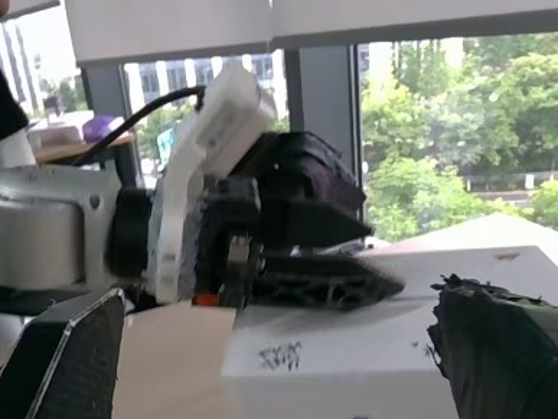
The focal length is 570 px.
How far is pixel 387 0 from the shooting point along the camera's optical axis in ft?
2.872

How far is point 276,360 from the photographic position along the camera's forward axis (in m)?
0.227

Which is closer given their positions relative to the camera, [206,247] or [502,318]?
[502,318]

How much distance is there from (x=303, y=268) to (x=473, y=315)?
16.2 centimetres

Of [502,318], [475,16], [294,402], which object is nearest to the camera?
[502,318]

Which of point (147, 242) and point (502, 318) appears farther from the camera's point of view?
point (147, 242)

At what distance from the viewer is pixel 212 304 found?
0.821 ft

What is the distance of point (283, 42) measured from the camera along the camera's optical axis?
0.983 m

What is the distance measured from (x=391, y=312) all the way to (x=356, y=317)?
15mm

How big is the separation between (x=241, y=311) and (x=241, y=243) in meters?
0.033

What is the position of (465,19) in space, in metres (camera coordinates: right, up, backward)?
(0.250, 0.255, -0.820)

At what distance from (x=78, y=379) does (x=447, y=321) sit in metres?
0.061

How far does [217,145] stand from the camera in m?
0.239

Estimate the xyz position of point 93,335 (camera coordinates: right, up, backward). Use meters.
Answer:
(-0.027, -0.019, -0.081)

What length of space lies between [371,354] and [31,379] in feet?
0.585

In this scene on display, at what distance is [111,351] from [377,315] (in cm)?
17.3

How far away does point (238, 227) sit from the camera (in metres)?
0.241

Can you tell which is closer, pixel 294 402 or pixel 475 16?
pixel 294 402

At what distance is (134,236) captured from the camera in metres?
0.264

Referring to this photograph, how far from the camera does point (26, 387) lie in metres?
0.063

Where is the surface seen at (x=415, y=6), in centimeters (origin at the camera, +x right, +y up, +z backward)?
(19.2, 28.6, -85.5)

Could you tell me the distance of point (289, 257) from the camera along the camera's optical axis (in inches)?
9.85

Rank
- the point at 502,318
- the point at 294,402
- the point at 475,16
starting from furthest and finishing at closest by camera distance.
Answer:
the point at 475,16 > the point at 294,402 > the point at 502,318
